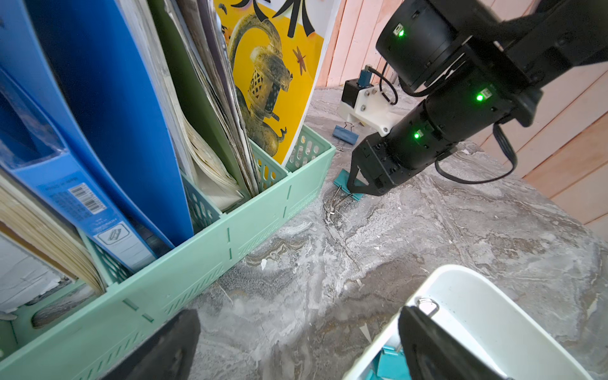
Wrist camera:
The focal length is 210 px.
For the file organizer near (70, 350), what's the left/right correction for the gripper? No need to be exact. left 5 in
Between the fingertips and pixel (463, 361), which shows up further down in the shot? pixel (463, 361)
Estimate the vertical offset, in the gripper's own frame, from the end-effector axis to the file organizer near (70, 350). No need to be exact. down 2 in
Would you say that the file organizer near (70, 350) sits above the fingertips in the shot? no
